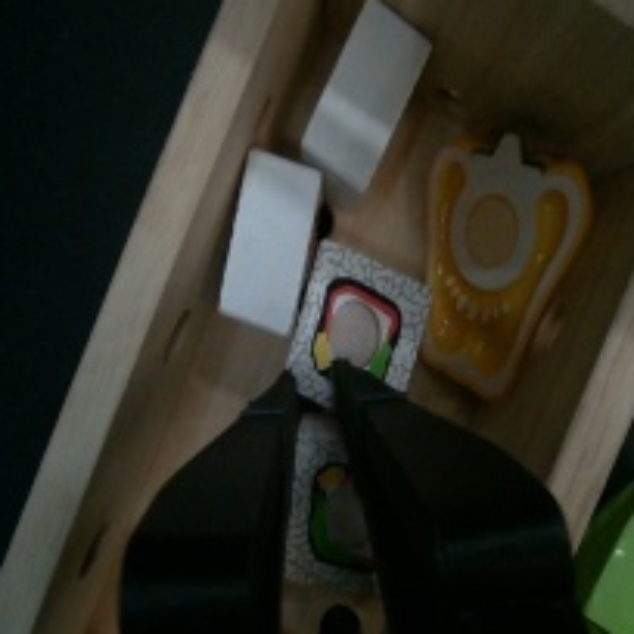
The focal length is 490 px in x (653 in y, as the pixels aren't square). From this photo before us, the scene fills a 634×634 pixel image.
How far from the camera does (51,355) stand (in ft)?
0.556

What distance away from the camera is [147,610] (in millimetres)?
68

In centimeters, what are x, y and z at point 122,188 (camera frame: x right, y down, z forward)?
(-6.6, -3.3, 16.5)

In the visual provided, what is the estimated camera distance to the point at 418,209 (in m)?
0.159

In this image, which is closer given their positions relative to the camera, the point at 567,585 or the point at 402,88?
the point at 567,585

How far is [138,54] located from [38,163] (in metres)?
0.045

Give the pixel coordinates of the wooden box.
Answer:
(160, 324)

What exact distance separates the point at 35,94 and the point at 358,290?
123 mm

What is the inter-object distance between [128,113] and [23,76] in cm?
3.9

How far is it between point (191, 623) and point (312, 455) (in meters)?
0.073

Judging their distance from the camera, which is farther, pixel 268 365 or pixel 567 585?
pixel 268 365

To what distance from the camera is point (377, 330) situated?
0.464ft

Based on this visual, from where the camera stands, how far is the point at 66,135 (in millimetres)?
165

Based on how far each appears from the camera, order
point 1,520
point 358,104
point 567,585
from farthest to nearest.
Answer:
point 1,520, point 358,104, point 567,585

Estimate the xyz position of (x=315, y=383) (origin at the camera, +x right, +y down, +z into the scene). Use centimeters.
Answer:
(0.0, 1.5, 14.3)

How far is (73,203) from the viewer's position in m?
0.166

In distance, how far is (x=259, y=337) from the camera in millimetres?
163

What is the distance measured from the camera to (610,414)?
0.106 metres
